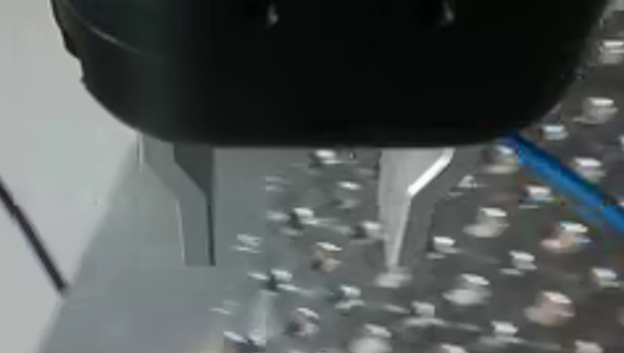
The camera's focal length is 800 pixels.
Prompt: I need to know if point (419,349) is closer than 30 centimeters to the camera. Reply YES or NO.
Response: YES

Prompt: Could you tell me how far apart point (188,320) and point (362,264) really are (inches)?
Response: ~2.0 inches

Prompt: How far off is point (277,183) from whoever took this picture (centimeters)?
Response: ~23.9 centimeters

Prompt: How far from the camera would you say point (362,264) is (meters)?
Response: ~0.222 meters

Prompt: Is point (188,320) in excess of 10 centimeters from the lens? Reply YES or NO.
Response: YES

